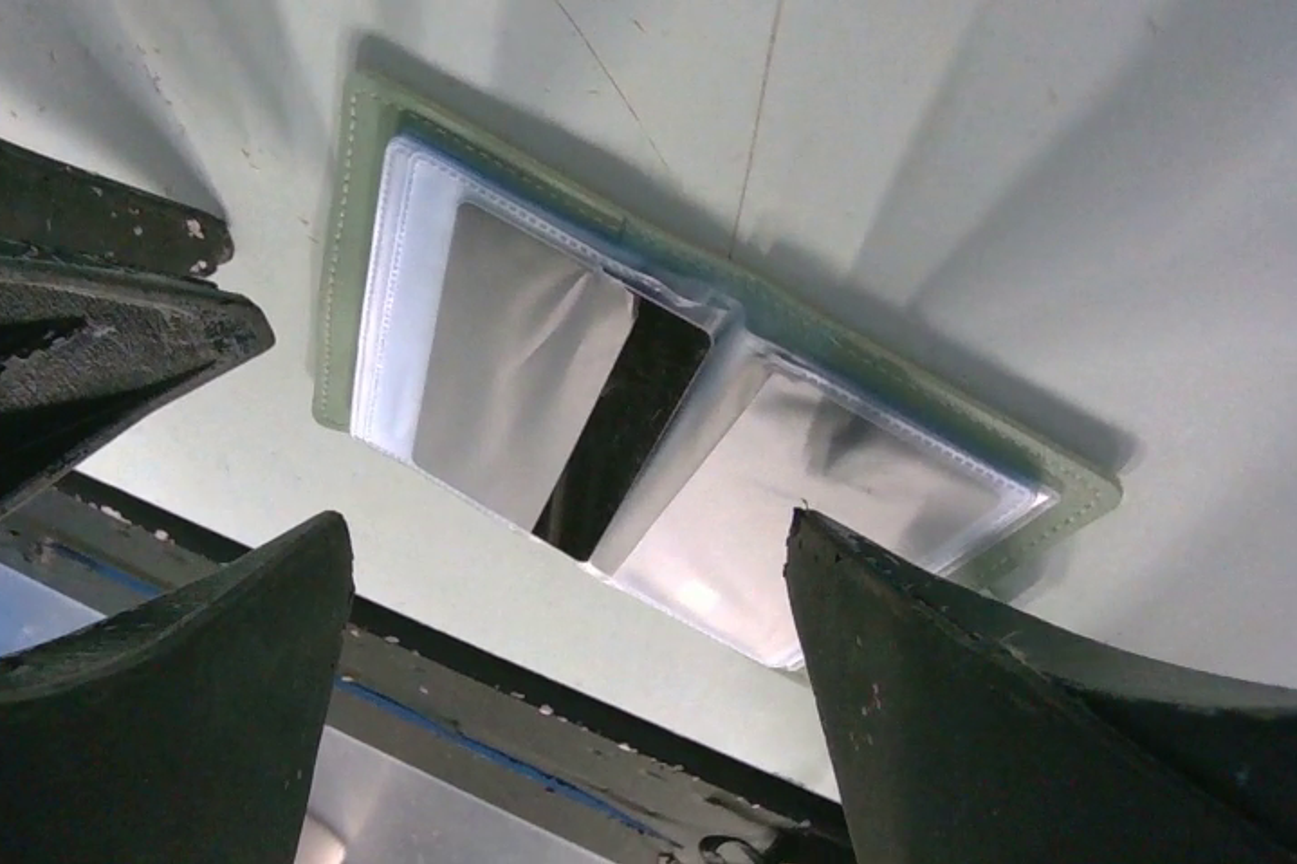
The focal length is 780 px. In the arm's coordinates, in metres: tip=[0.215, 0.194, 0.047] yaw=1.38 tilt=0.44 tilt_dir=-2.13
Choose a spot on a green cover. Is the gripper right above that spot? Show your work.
Green cover: at (386, 109)
Going straight down, the gripper lands at: (620, 436)
Error right in the picture ≈ -0.053 m
Error up in the picture ≈ 0.060 m
Picture right, in the arm's axes = (cos(yaw), sin(yaw)) = (cos(1.38), sin(1.38)) = (0.190, 0.982)
Picture up, in the arm's axes = (-sin(yaw), cos(yaw)) = (-0.982, 0.190)
Move = error right * picture right + error up * picture up = -0.053 * (0.190, 0.982) + 0.060 * (-0.982, 0.190) = (-0.069, -0.041) m
Target = tip + move = (0.215, 0.194) + (-0.069, -0.041) = (0.146, 0.153) m
Distance to move = sqrt((-0.069)^2 + (-0.041)^2) = 0.080 m
Lined up (within 0.02 m)? 0.080 >= 0.02, so no
